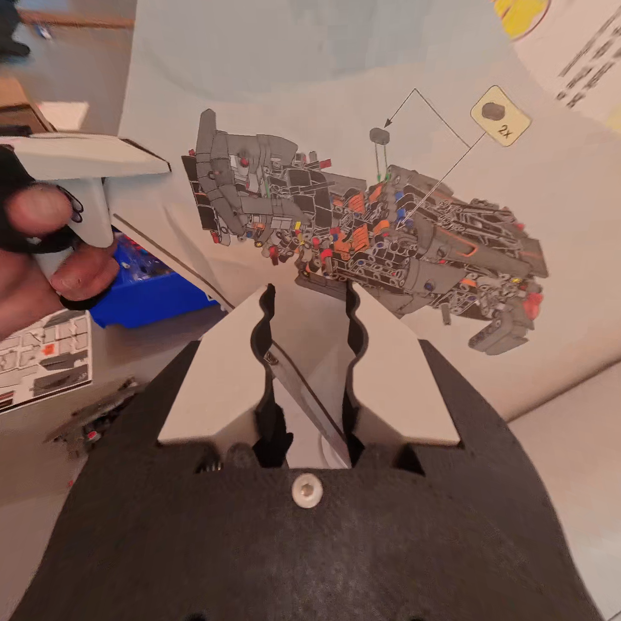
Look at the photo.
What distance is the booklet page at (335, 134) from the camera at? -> Along the camera's viewing axis, the booklet page at (335, 134) is 13.6 cm out.
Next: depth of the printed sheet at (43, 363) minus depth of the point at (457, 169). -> Subtracting the depth of the point at (457, 169) from that of the printed sheet at (43, 363) gives 20.6 cm.
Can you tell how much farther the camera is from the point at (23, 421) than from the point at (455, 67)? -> The point at (23, 421) sits deeper in the scene than the point at (455, 67), by 17.2 cm.
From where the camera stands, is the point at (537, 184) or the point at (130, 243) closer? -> The nearer to the camera, of the point at (537, 184) and the point at (130, 243), is the point at (537, 184).
